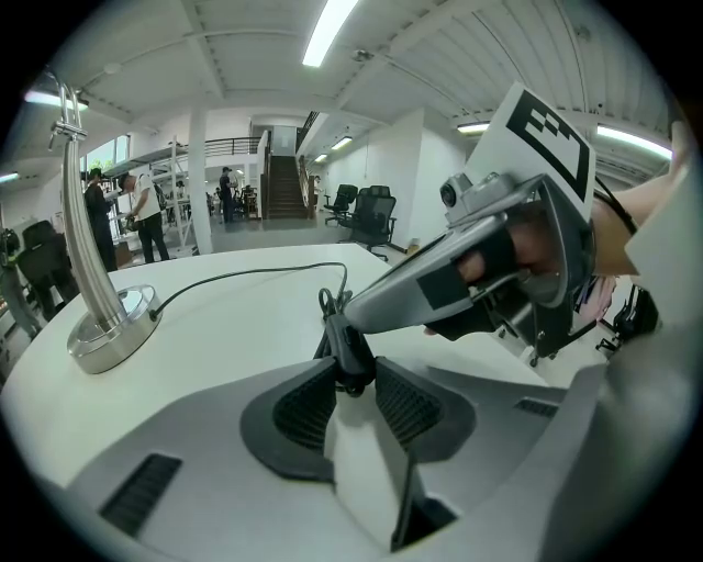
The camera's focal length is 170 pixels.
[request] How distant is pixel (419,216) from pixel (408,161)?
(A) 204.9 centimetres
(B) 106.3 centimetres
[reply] (B) 106.3 centimetres
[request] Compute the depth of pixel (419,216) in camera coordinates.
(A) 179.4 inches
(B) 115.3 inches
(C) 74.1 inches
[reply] (B) 115.3 inches
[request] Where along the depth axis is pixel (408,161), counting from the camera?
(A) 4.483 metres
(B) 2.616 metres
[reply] (B) 2.616 metres
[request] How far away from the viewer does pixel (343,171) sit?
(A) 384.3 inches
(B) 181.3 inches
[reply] (B) 181.3 inches
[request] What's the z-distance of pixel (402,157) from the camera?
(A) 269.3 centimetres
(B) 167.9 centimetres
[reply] (A) 269.3 centimetres
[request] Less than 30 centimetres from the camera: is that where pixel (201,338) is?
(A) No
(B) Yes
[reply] (B) Yes
